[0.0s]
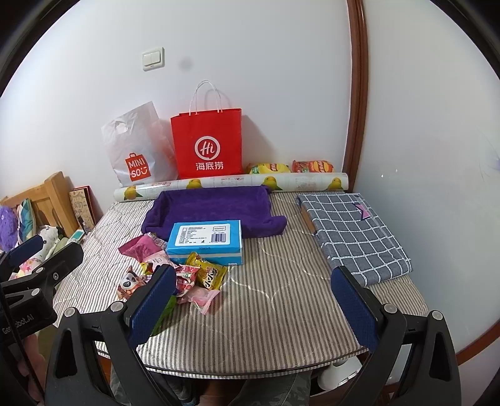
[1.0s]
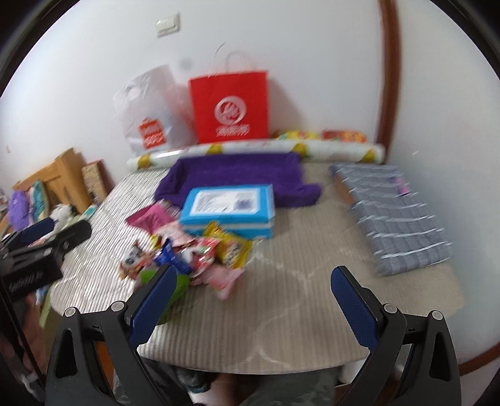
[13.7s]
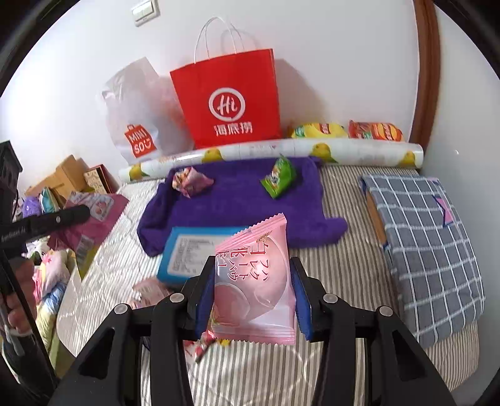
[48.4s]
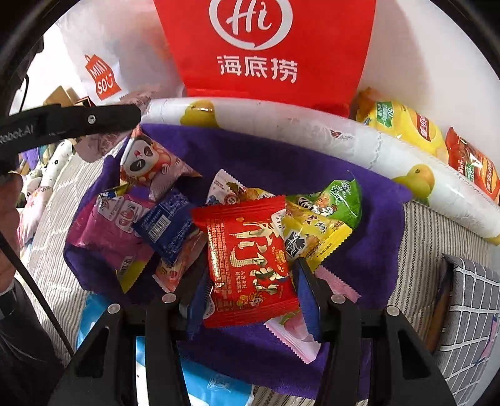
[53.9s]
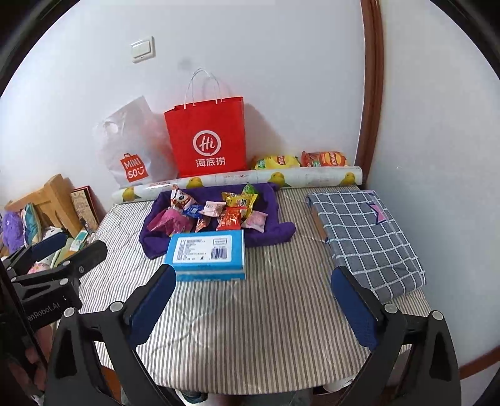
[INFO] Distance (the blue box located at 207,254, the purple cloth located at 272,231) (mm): 148
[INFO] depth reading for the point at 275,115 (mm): 604
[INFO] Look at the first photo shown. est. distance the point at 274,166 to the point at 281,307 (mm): 533
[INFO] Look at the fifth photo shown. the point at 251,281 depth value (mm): 363
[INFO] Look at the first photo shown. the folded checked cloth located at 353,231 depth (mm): 447
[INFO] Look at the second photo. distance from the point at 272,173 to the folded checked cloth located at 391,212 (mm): 310
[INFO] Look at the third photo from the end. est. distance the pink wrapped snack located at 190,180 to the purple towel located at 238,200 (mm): 111
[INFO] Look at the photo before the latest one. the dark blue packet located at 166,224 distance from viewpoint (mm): 145
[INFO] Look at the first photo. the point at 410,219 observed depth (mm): 465
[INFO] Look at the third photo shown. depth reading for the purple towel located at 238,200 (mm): 385
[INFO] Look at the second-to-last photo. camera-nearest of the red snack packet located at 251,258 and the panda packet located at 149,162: red snack packet
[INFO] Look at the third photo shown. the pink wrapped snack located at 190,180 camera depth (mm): 385
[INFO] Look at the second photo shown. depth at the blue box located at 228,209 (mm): 315
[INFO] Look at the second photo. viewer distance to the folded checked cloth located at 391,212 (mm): 334
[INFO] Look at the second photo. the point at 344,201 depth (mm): 411
